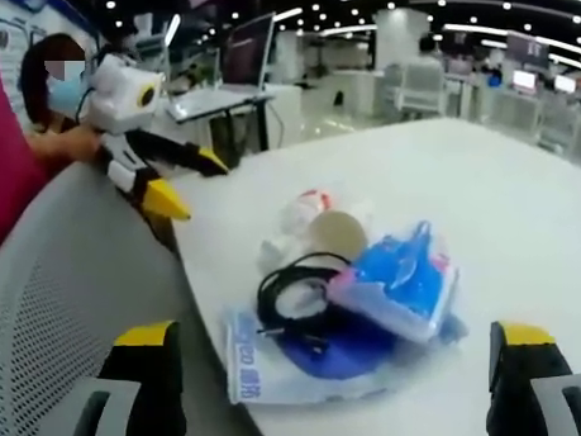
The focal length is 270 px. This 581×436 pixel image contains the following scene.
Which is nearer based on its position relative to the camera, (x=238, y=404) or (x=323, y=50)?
(x=238, y=404)

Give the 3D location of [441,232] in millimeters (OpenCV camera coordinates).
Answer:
(219, 23, 350)

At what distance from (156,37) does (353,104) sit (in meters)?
3.685

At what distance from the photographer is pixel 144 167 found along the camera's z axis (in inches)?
9.20

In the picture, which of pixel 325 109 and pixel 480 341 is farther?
pixel 325 109

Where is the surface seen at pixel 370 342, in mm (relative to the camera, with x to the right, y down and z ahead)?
(66, 110, 209)

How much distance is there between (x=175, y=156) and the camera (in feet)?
1.017

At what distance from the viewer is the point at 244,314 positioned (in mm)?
253

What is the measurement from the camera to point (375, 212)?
413mm

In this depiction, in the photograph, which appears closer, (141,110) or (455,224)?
(141,110)

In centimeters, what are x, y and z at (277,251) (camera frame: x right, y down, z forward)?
(-1.7, 4.4, 35.5)

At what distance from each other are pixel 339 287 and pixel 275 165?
1.428 ft

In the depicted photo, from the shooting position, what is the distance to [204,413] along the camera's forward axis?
18.1cm

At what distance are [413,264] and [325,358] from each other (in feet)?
0.376

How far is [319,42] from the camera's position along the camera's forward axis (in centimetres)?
445.6

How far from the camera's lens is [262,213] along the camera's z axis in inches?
17.33

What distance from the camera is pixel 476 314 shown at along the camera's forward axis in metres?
0.223

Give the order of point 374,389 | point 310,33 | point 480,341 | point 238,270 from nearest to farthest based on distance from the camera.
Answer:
1. point 374,389
2. point 480,341
3. point 238,270
4. point 310,33

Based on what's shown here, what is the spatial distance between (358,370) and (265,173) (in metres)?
0.459

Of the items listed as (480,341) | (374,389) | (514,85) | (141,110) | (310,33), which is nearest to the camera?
(374,389)

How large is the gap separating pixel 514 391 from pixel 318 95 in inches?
203.15

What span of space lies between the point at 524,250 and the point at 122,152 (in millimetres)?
533

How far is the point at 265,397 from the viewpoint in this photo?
179 mm
